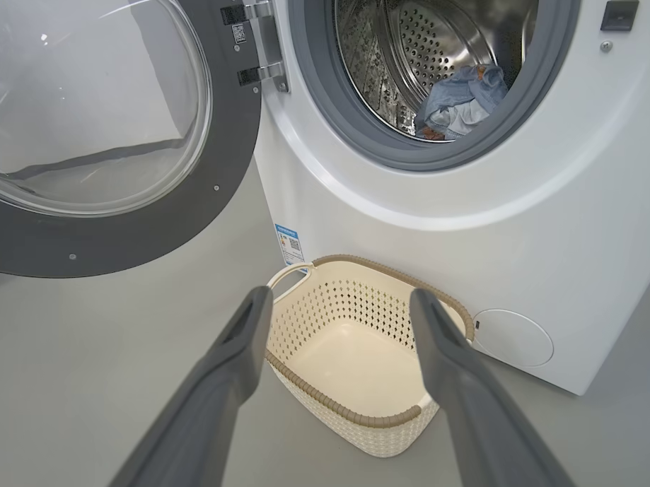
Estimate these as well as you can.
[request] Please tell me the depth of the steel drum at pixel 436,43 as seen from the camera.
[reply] The distance from the camera to the steel drum at pixel 436,43 is 63.8 cm.
